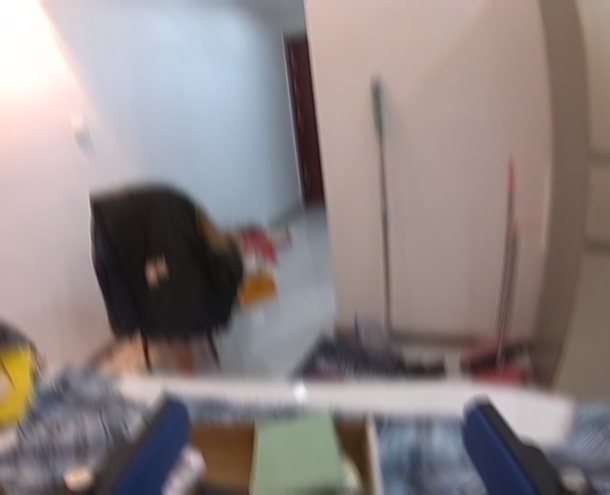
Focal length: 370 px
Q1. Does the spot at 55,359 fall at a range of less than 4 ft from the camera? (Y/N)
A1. N.

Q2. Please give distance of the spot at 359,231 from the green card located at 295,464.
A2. 4.4 ft.

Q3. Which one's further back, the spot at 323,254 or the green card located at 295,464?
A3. The spot at 323,254.

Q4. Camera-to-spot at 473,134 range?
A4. 4.1 ft.

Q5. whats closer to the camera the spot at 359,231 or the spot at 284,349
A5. The spot at 359,231.

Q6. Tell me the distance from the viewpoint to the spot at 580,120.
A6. 2.6 ft.

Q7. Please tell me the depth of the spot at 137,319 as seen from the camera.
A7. 4.7 ft.

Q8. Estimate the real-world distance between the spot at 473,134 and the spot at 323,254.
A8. 6.0 ft.

